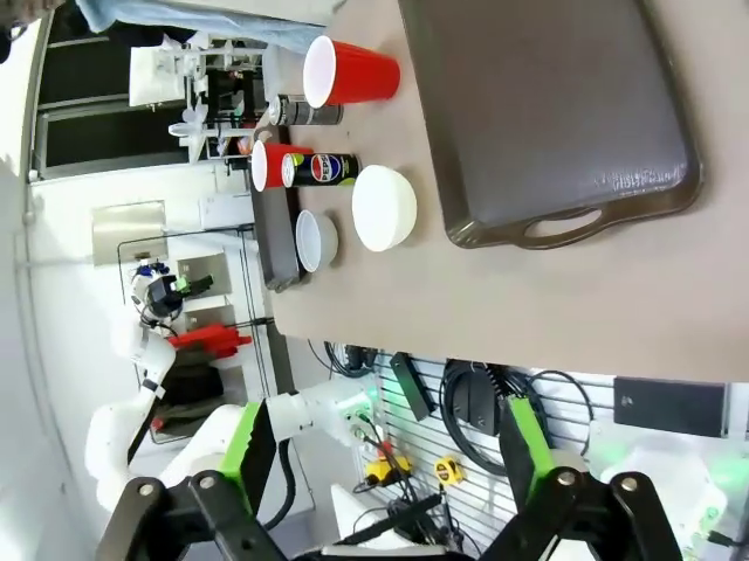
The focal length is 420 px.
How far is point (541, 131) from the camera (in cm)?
35.5
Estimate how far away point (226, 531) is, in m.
0.076
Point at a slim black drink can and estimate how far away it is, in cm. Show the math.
Location: (306, 170)
Edge pixels: (320, 153), (321, 185)
Apparent size = sqrt((321 - 320)^2 + (185 - 153)^2) = 32 px
Physical size: about 4.8 cm
Distance from the camera = focal length * physical size / apparent size = 420 * 4.8 / 32 = 63.0 cm
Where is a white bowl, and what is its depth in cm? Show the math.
Location: (316, 230)
Edge pixels: (315, 214), (319, 269)
Apparent size = sqrt((319 - 315)^2 + (269 - 214)^2) = 55 px
Physical size: about 9.5 cm
Distance from the camera = focal length * physical size / apparent size = 420 * 9.5 / 55 = 72.5 cm
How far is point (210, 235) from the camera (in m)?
3.686
